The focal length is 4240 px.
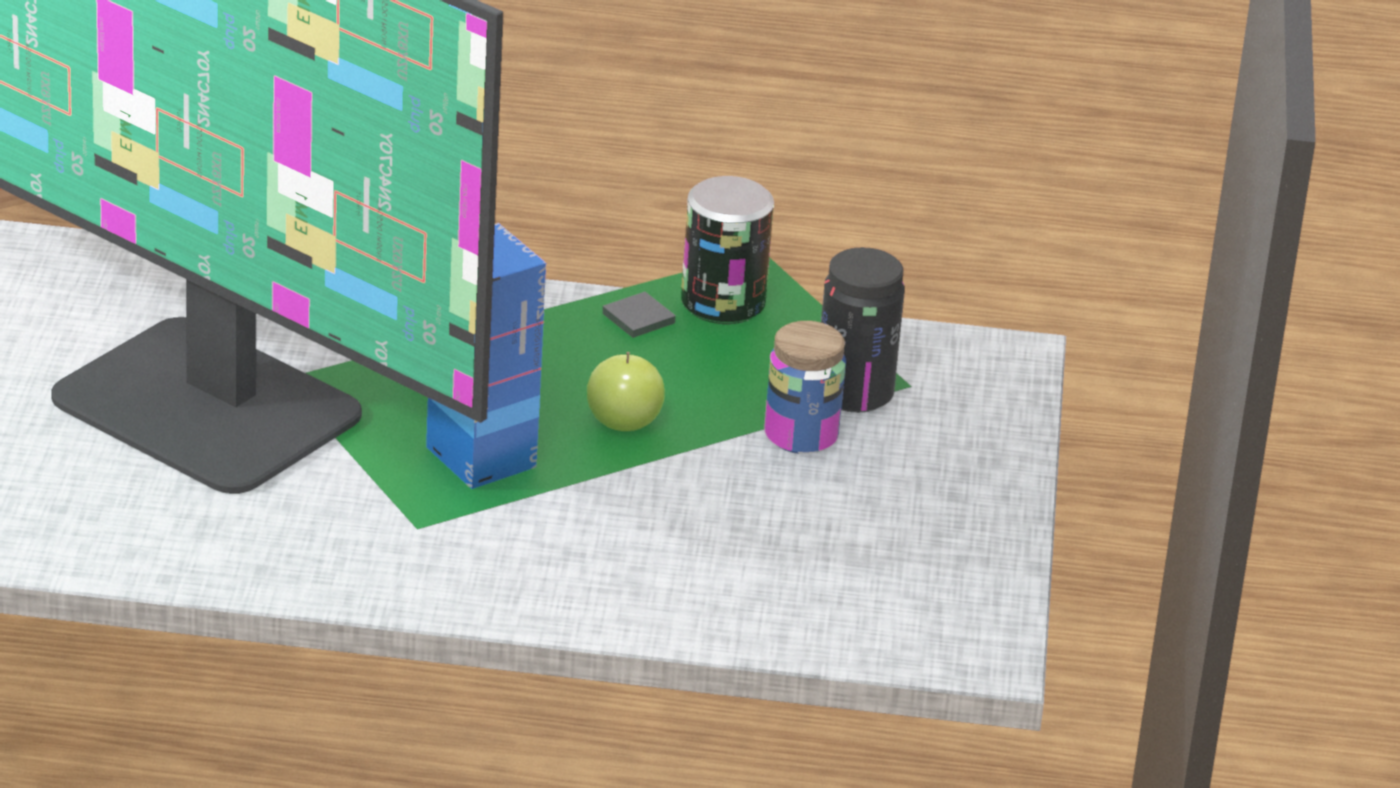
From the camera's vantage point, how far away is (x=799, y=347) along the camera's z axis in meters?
3.462

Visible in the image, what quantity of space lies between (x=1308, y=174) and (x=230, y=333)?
37.65 inches

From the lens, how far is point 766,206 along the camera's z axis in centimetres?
362.2

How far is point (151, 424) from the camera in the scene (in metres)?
3.468

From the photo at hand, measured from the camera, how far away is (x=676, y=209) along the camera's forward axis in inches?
218.48

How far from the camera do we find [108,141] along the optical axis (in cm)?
343.7

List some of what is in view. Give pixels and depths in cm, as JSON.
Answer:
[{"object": "can", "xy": [727, 249], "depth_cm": 361.9}]

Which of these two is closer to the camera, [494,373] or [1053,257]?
[494,373]

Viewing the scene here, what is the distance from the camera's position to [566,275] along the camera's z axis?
539.7 cm

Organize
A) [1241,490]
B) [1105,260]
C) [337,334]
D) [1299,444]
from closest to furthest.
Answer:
[1241,490]
[337,334]
[1299,444]
[1105,260]

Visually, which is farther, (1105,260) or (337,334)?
(1105,260)

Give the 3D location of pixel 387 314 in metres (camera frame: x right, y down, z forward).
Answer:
(-0.245, -0.062, 3.316)

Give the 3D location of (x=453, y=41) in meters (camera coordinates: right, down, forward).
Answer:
(-0.183, -0.261, 3.142)

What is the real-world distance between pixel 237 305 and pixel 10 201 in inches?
65.45

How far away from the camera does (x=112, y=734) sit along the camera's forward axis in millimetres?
4566

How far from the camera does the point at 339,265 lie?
332.6 centimetres

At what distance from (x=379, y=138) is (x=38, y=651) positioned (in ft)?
5.239

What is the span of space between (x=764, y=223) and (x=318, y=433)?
0.435 metres
